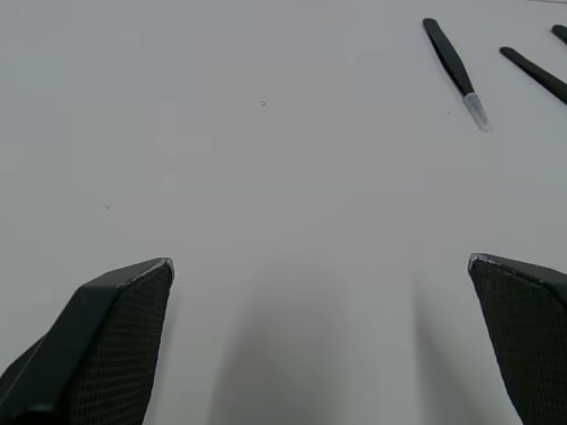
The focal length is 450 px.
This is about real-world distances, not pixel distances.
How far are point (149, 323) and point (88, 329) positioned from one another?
2.5cm

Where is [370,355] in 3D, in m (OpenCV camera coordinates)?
(0.024, 0.039, 0.119)

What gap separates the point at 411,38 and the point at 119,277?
25.5 centimetres

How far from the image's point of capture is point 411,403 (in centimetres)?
10.9

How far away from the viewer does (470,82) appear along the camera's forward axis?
229 millimetres

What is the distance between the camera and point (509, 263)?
89mm

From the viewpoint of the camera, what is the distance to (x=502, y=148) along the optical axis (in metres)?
0.19

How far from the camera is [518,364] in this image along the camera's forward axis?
0.269 feet

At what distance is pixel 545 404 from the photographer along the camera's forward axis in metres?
0.07

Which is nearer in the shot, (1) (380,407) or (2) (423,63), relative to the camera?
(1) (380,407)

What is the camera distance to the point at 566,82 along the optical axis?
0.24m

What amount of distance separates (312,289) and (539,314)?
0.07 m

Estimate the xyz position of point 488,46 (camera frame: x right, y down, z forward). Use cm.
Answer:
(12.6, -10.1, 27.2)

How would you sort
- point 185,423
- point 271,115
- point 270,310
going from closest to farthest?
point 185,423 → point 270,310 → point 271,115

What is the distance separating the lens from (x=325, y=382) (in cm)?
11.4

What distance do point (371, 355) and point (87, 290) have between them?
0.256 feet

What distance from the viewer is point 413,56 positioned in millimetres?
260

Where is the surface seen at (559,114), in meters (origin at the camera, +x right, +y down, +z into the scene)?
(0.134, -0.048, 0.215)

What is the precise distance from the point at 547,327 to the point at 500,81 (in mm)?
203

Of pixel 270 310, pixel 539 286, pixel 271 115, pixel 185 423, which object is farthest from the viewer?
pixel 271 115

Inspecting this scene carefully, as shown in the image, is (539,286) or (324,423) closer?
(539,286)
